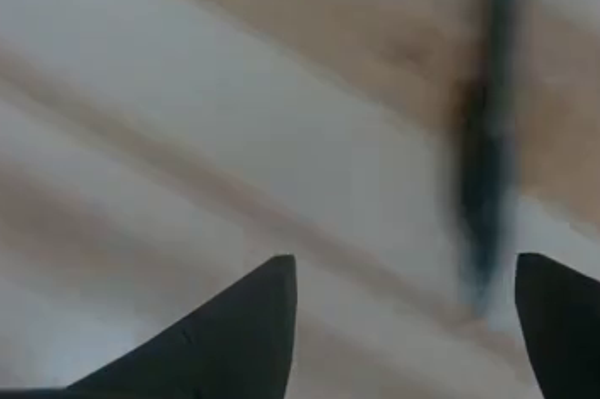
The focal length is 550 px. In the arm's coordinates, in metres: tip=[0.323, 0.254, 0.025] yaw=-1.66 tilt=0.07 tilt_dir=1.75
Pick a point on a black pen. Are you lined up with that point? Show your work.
Black pen: at (488, 109)
Where the gripper would land: (404, 200)
Gap right in the picture: about 0.020 m
Gap up in the picture: about 0.024 m
Picture right, in the arm's axes = (cos(yaw), sin(yaw)) = (cos(-1.66), sin(-1.66)) = (-0.089, -0.996)
Picture up, in the arm's axes = (-sin(yaw), cos(yaw)) = (0.996, -0.089)
Move = gap right * picture right + gap up * picture up = 0.020 * (-0.089, -0.996) + 0.024 * (0.996, -0.089) = (0.022, -0.022) m
Goal = tip + move = (0.323, 0.254) + (0.022, -0.022) = (0.345, 0.232) m
Length of the move = sqrt(0.022^2 + (-0.022)^2) = 0.031 m
Lined up (within 0.02 m)? 0.031 >= 0.02, so no
